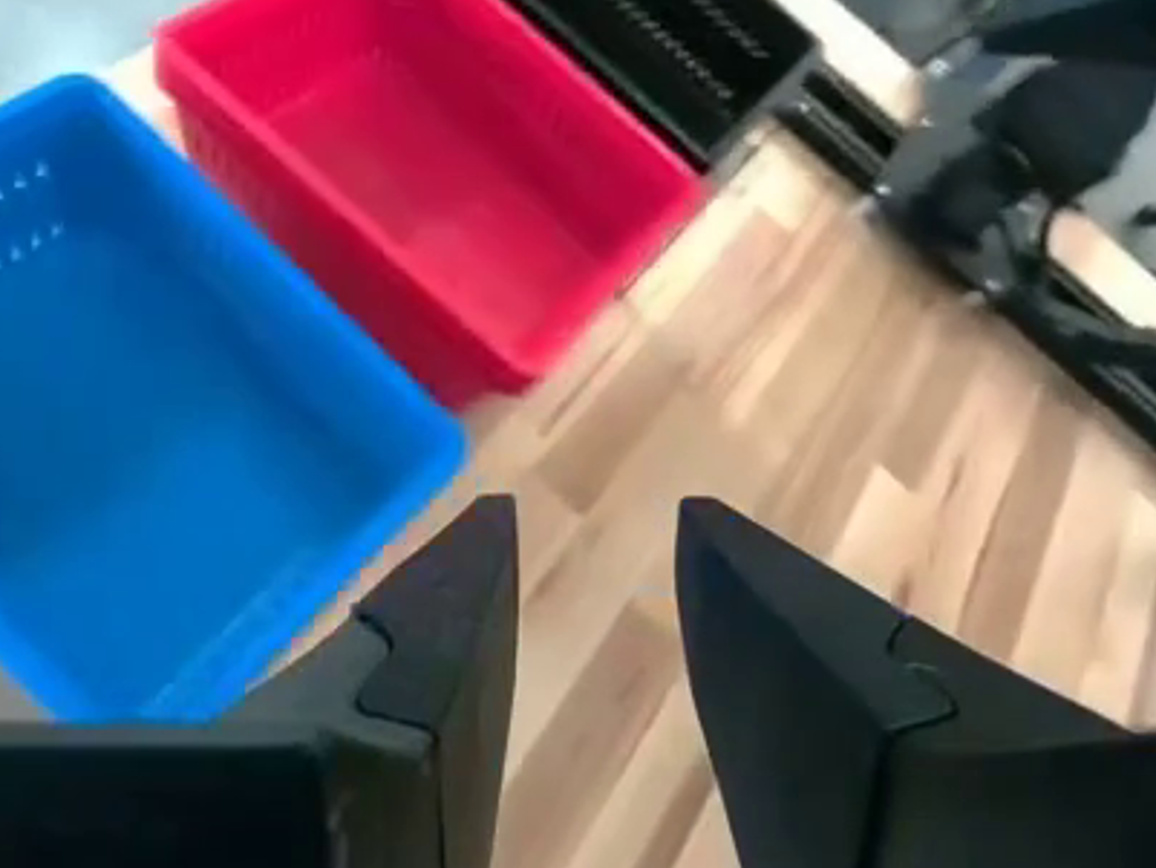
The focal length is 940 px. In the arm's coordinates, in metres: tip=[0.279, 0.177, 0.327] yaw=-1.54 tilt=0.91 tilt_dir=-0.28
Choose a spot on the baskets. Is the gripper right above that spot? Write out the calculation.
Baskets: pixel (422, 171)
Going straight down, the gripper lands at: (262, 798)
Offset right in the picture ≈ 0.017 m
Offset up in the picture ≈ 0.221 m
Picture right, in the arm's axes = (cos(yaw), sin(yaw)) = (cos(-1.54), sin(-1.54)) = (0.031, -1.000)
Picture up, in the arm's axes = (-sin(yaw), cos(yaw)) = (1.000, 0.031)
Move = offset right * picture right + offset up * picture up = 0.017 * (0.031, -1.000) + 0.221 * (1.000, 0.031) = (0.222, -0.010) m
Goal = tip + move = (0.279, 0.177) + (0.222, -0.010) = (0.501, 0.167) m
Length of the move = sqrt(0.222^2 + (-0.010)^2) = 0.222 m
Lined up (within 0.02 m)? 0.222 >= 0.02, so no
